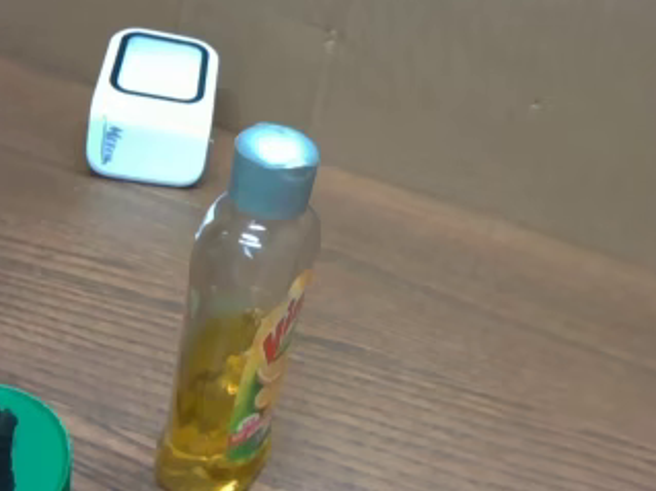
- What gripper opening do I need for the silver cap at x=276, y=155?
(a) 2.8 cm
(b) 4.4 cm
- a
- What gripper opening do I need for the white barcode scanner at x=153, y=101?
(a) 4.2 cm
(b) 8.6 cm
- b
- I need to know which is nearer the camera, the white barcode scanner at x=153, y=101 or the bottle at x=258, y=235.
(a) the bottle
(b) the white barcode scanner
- a
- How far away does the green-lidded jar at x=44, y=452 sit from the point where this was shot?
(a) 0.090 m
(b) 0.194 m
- b
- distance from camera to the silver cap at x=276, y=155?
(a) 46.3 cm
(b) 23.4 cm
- b
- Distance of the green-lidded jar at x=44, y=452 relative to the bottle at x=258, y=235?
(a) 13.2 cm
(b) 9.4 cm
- b
